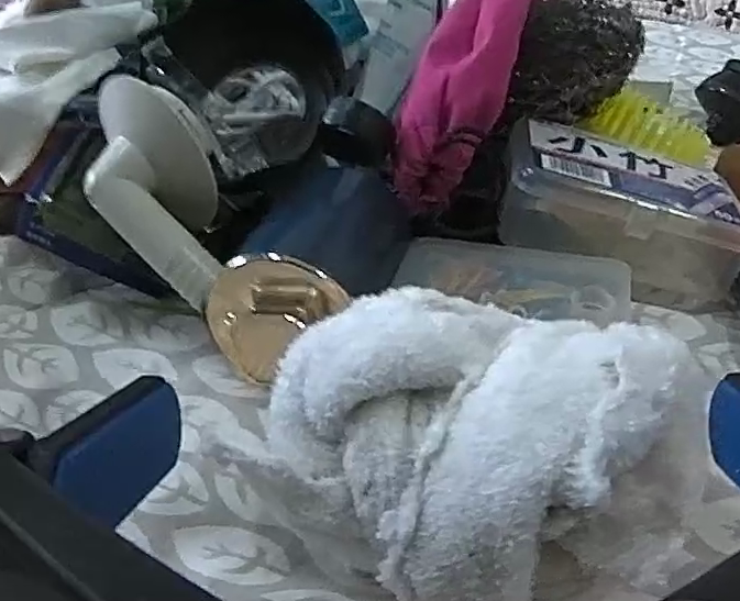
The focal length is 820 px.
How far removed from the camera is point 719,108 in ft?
0.95

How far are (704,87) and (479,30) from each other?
0.13 meters

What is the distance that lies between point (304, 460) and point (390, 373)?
0.02 m

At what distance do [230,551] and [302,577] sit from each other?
1.6 centimetres

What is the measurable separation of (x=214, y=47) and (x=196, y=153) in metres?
0.05

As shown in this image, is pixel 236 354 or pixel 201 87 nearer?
pixel 236 354

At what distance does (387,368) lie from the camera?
118 mm

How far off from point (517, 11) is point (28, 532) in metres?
0.18

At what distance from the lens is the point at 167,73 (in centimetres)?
22.2

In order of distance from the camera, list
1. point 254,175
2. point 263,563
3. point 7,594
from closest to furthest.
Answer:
point 7,594
point 263,563
point 254,175

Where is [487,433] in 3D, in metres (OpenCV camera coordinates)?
(0.016, 0.019, 0.113)

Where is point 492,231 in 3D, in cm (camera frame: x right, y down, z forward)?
(3.3, -1.9, 22.0)

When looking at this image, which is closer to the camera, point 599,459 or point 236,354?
point 599,459

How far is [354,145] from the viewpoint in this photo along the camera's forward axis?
202 mm

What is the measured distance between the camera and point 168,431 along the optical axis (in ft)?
0.40

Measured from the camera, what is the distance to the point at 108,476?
0.352ft

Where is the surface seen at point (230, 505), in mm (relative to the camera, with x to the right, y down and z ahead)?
(-28, 42, 160)

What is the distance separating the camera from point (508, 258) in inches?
7.97

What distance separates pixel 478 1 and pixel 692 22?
0.53 m

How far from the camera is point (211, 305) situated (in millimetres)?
186

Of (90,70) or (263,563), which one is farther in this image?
(90,70)

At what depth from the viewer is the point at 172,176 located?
20.0 centimetres

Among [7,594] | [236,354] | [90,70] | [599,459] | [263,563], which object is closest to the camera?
[7,594]
